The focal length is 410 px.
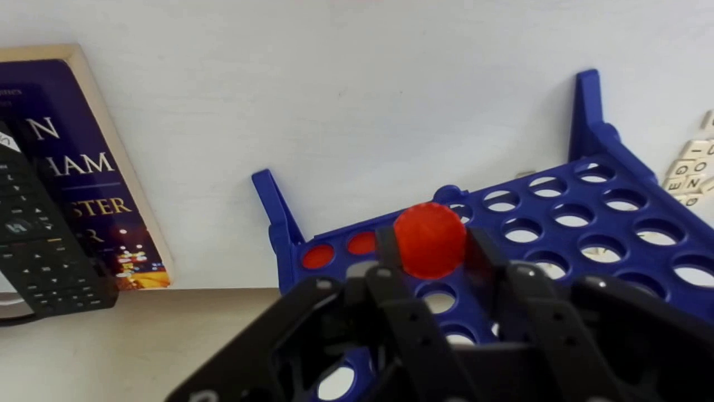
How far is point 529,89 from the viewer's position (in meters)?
0.315

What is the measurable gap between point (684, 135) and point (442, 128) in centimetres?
23.1

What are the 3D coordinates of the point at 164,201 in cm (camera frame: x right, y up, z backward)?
(-15.5, 0.2, -32.4)

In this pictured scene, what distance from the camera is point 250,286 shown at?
15.61 inches

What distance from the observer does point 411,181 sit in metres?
0.352

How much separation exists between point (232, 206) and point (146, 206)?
0.207 ft

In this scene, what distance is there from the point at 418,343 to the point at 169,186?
0.924 feet

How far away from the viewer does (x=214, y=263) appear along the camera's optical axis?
1.222 feet

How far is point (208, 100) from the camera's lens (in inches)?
11.00

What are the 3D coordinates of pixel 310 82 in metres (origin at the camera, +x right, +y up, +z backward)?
(-0.034, 0.084, -0.283)

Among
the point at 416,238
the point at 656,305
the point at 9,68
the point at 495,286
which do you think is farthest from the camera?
the point at 9,68

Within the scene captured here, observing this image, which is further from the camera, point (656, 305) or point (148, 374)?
point (148, 374)

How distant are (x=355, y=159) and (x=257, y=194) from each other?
0.277 feet

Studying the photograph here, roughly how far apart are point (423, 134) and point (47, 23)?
0.251m

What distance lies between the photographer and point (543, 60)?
30.1 cm

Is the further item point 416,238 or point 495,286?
point 416,238

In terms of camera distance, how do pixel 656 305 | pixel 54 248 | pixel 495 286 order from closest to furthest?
pixel 656 305 < pixel 495 286 < pixel 54 248

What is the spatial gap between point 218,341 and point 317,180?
0.656ft

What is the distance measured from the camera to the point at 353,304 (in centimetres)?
11.9

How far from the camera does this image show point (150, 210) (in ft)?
1.068

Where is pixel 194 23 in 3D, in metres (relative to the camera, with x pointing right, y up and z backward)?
(-0.100, 0.109, -0.248)

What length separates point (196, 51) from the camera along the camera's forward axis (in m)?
0.258

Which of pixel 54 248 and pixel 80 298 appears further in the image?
pixel 80 298
